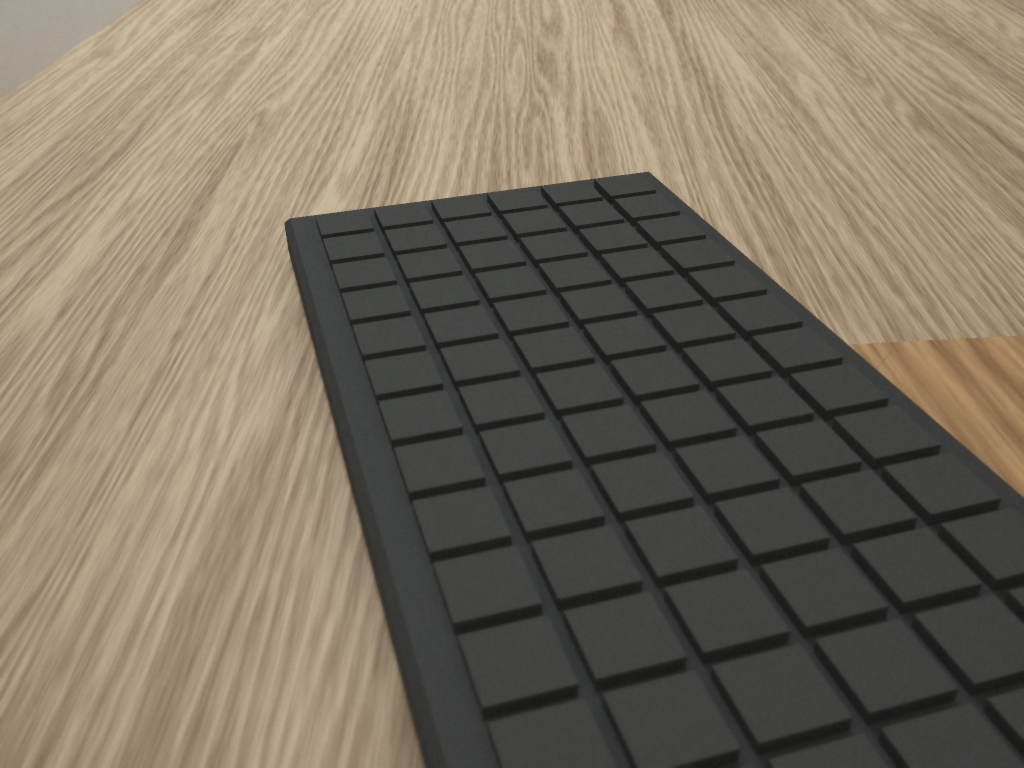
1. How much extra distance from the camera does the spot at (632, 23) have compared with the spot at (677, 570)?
16.5 in
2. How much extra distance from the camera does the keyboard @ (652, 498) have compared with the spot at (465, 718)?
1.6 in
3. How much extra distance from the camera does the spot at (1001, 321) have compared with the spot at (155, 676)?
4.2 in
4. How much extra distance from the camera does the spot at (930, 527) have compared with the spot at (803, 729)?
1.7 in
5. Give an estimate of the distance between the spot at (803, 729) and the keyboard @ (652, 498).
2.3 in
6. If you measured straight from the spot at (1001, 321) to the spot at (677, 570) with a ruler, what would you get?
6.5 in
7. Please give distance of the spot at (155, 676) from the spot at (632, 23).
20.2 in
